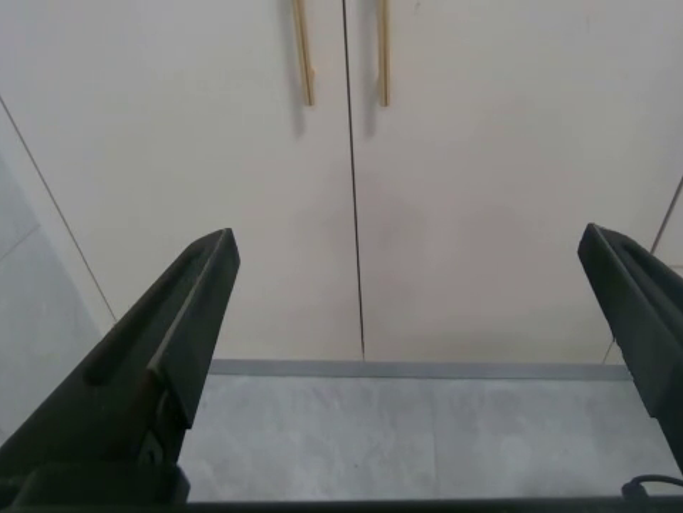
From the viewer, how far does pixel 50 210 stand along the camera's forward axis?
0.58m

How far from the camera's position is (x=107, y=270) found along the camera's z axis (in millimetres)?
643

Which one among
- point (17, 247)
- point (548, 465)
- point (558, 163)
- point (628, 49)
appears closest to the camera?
point (628, 49)

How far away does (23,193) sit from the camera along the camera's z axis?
0.57 metres

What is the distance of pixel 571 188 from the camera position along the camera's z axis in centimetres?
50.7

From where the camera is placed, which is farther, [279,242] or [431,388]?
[431,388]

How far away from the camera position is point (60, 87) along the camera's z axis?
487 mm

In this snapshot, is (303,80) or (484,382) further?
(484,382)

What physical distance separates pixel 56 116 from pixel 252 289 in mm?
295

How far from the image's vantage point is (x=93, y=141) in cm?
52.3

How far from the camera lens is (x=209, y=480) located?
0.72 m

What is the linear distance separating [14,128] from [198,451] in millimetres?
519

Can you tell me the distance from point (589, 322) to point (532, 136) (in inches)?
12.24

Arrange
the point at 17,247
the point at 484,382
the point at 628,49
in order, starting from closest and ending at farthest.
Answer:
the point at 628,49, the point at 17,247, the point at 484,382

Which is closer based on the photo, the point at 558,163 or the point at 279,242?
the point at 558,163

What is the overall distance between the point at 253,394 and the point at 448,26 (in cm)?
66.2

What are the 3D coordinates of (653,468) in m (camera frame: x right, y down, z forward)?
(0.480, 0.325, 0.672)

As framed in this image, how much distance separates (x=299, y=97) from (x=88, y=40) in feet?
0.66

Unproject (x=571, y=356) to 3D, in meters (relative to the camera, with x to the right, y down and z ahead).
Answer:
(0.349, 0.152, 0.680)

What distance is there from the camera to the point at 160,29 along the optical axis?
0.44 metres

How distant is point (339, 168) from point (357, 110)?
71 millimetres

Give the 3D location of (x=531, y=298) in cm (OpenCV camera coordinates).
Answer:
(25.9, 5.7, 61.6)

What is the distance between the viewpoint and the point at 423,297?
63.4 cm
